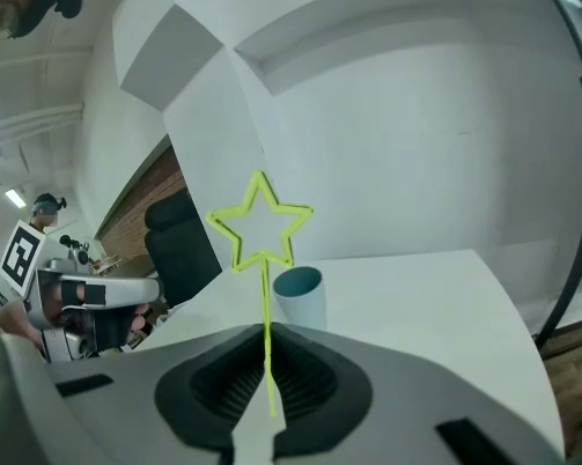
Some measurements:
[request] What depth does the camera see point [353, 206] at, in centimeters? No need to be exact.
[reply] Its depth is about 61 centimeters.
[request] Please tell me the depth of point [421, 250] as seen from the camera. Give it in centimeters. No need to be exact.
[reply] Close to 57 centimeters.
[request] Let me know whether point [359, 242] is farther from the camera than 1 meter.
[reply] No.
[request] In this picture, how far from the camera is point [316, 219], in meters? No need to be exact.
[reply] I'd estimate 0.69 meters.
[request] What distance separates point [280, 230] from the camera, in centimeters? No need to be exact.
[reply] Close to 55 centimeters.
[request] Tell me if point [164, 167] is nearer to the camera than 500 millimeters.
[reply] No.
